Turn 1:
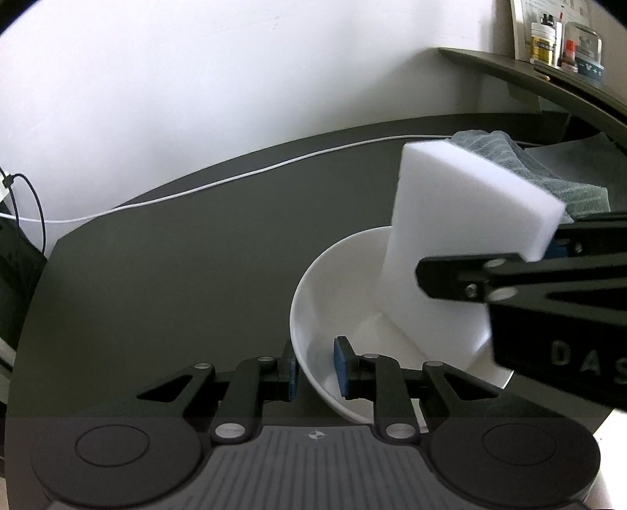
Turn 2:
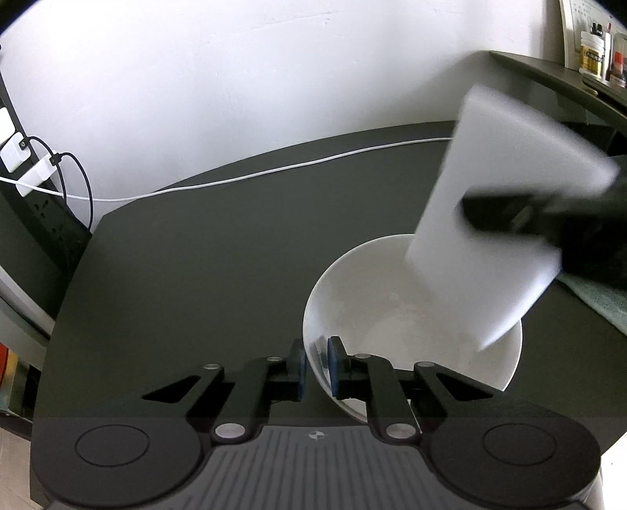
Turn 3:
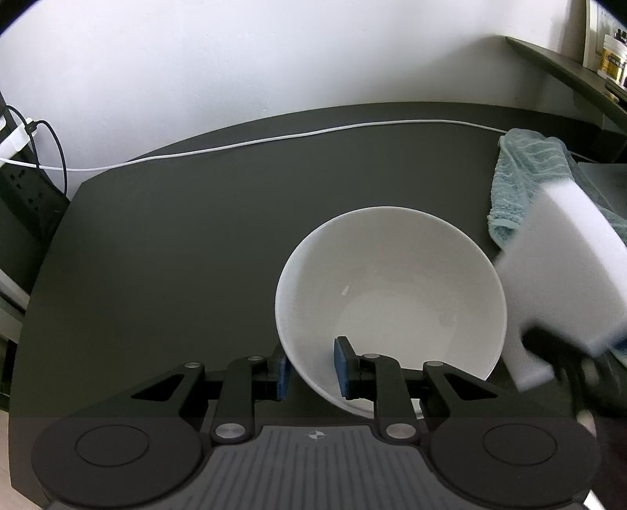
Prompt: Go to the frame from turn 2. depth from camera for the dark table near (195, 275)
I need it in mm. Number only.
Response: 317

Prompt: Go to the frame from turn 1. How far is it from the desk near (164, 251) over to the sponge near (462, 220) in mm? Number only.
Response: 325

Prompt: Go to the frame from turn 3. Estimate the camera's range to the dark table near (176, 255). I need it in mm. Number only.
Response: 281

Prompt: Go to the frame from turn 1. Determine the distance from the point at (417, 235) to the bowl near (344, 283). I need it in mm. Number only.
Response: 61

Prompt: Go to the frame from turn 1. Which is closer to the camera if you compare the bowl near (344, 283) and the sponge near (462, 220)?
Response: sponge

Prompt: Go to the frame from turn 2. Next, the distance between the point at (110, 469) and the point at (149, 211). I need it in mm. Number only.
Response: 504

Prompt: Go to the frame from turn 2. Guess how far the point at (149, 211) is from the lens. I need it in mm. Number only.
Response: 450

